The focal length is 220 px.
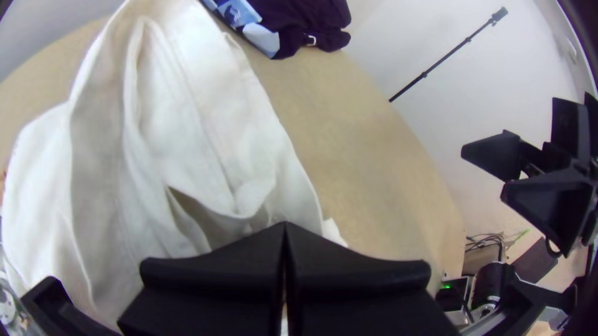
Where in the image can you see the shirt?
(206,118)

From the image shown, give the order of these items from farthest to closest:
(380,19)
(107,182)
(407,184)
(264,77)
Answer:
(380,19) > (407,184) > (264,77) > (107,182)

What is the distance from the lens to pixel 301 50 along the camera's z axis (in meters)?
0.308

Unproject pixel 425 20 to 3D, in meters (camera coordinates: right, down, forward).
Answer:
(0.955, -1.028, 0.934)

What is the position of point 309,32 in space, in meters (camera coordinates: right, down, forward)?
(0.042, -0.227, 0.293)

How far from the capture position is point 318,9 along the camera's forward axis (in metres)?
0.295

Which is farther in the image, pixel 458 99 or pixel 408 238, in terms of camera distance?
pixel 458 99

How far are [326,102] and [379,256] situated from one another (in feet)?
0.671

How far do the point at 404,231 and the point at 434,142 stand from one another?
1.393 meters

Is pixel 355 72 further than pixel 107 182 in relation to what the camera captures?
Yes

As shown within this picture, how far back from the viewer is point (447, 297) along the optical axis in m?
0.220

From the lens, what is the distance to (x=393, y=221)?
24.7 cm

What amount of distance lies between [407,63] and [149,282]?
1696mm

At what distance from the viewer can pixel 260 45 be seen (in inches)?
9.36

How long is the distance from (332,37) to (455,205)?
0.461m

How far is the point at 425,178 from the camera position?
341 mm

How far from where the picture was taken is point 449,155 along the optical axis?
3.943 feet

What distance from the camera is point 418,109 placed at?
1248mm
